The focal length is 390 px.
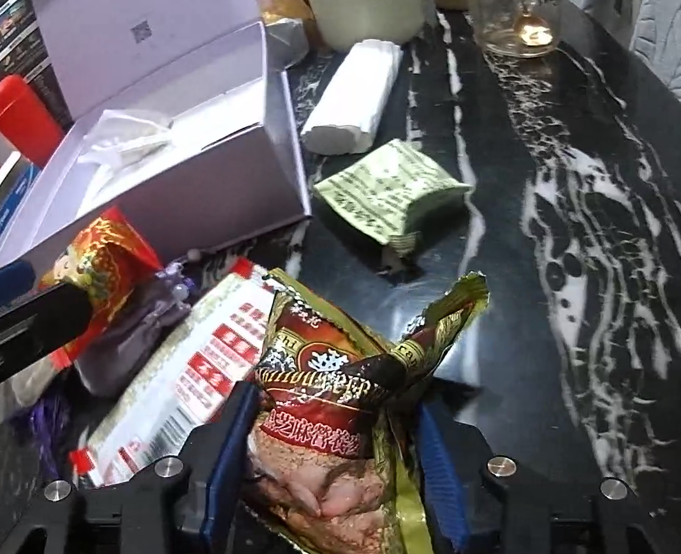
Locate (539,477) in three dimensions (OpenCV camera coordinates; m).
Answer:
(0.042, 0.042, 0.067)

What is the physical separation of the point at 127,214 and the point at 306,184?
0.326ft

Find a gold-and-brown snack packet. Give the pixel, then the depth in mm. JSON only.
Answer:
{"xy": [344, 419], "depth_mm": 96}

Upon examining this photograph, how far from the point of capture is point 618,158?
16.7cm

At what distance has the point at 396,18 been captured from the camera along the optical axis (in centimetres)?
27.1

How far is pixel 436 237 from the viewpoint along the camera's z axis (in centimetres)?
17.2

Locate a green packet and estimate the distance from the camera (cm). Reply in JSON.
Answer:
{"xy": [389, 196], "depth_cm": 16.7}

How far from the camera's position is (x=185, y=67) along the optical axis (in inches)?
12.34

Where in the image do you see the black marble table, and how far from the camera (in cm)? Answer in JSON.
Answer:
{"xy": [599, 247], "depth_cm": 14.3}

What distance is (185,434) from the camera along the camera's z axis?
0.136 meters

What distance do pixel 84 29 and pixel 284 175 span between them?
32.1 cm

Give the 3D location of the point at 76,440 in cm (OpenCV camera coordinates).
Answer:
(-14.1, 8.6, 16.2)

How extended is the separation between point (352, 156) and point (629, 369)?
0.180 m

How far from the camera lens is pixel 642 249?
0.442 ft

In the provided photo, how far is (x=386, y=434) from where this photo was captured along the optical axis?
3.95 inches

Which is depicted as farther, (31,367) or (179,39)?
(179,39)

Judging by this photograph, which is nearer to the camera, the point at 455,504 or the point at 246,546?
the point at 455,504

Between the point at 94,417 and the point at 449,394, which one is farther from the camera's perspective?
the point at 94,417

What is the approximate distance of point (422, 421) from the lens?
99 mm

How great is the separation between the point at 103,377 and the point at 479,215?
0.628 ft
